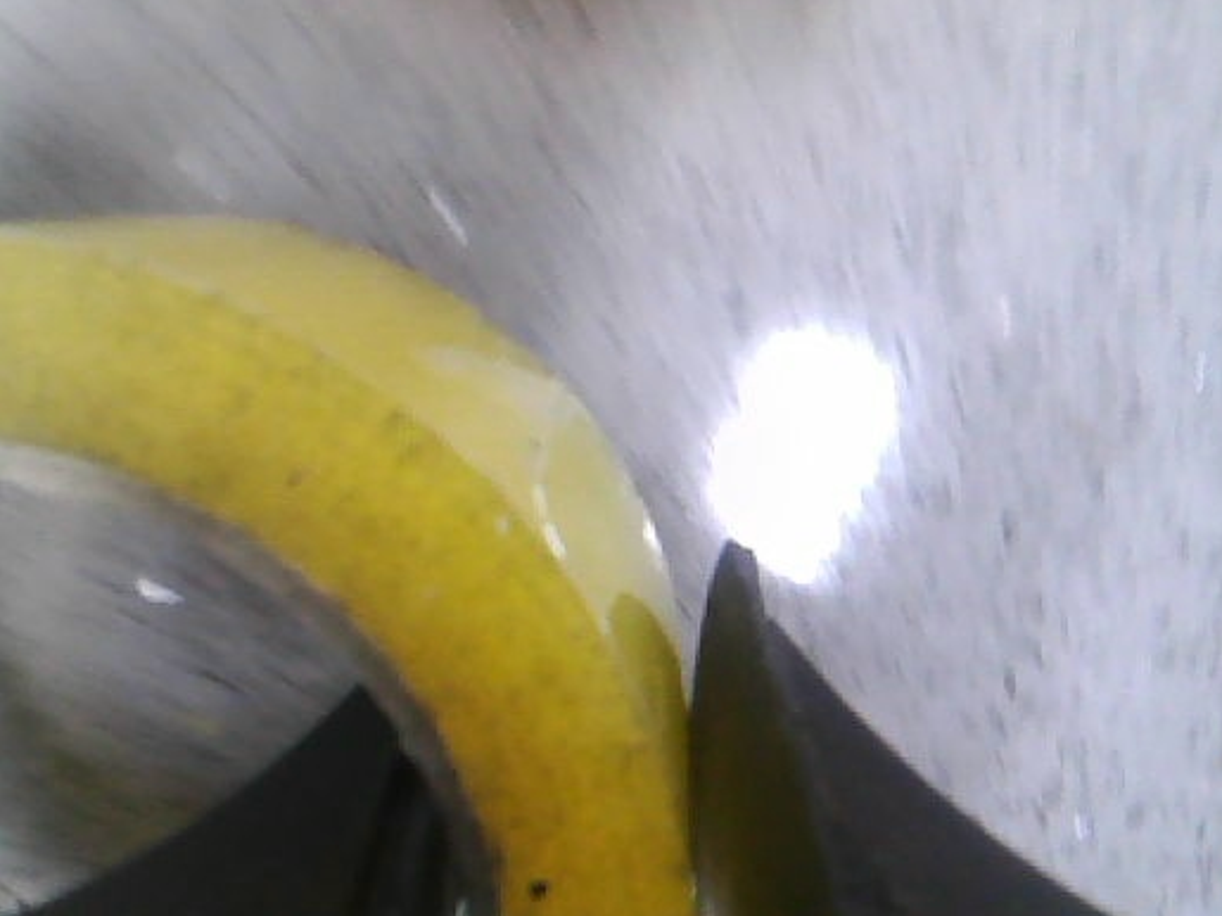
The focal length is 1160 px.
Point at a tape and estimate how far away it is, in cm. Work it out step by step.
Position in the image: (269, 376)
Edges: (10, 227), (687, 865)
Span in pixels = √((687 - 10)² + (865 - 227)²) = 930 px
Real span ≈ 7.0 cm
Depth = focal length · real span / span in pixels = 1160 · 7.0 / 930 = 8.7 cm
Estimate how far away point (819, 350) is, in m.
0.167
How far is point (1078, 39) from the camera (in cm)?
16.6
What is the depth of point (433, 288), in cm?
16.1
